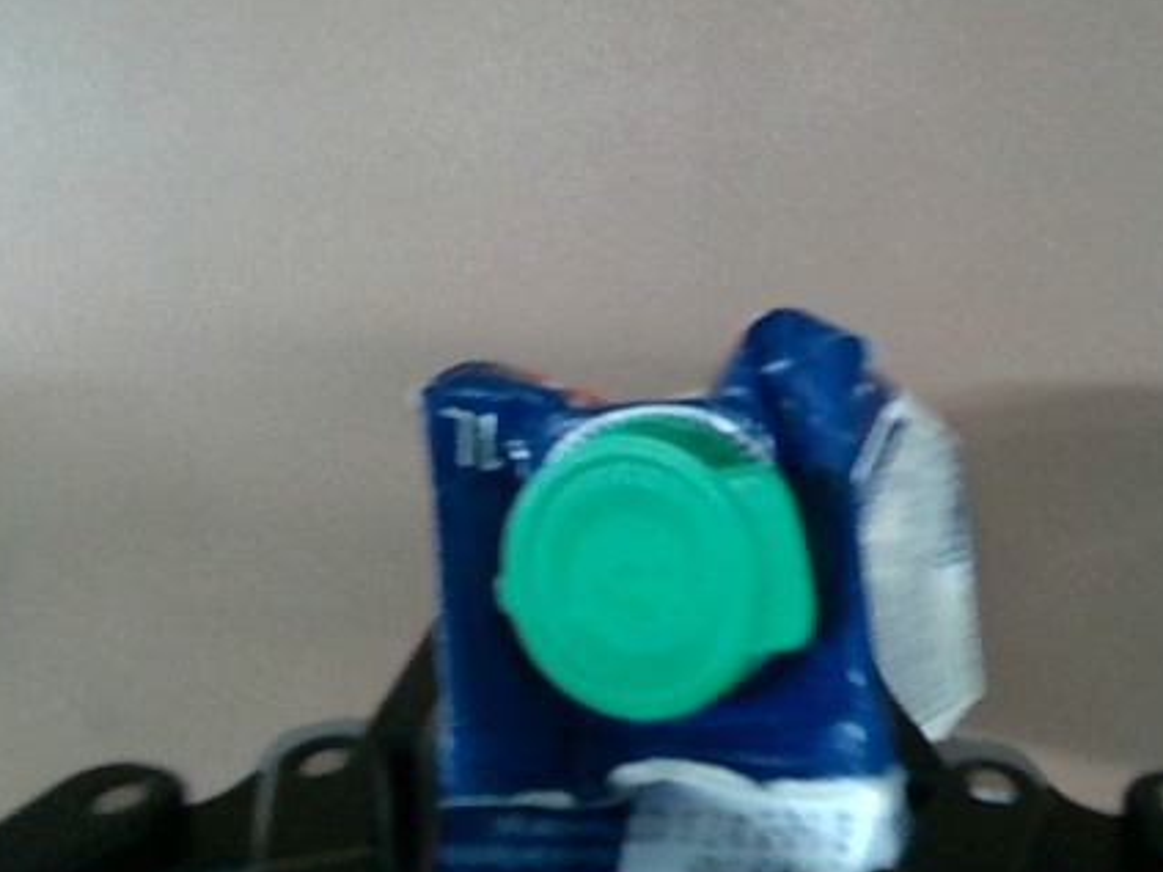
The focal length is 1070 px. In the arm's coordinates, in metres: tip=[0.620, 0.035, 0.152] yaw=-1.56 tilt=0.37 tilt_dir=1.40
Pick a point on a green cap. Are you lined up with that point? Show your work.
Green cap: pixel (652, 568)
Where the gripper would land: (873, 472)
Gap right in the image ~ 0.023 m, ignoring height (the point only appears left of the landing spot because of the viewpoint)
Gap up in the image ~ 0.035 m, ignoring height (the point only appears below the landing spot because of the viewpoint)
Image right, in the arm's axes = (cos(yaw), sin(yaw)) = (cos(-1.56), sin(-1.56)) = (0.011, -1.000)
Image up, in the arm's axes = (-sin(yaw), cos(yaw)) = (1.000, 0.011)
Move = gap right * image right + gap up * image up = 0.023 * (0.011, -1.000) + 0.035 * (1.000, 0.011) = (0.035, -0.023) m
Goal = tip + move = (0.620, 0.035) + (0.035, -0.023) = (0.655, 0.012) m
Distance to move = sqrt(0.035**2 + (-0.023)**2) = 0.042 m
Lined up (within 0.02 m)? 0.042 >= 0.02, so no
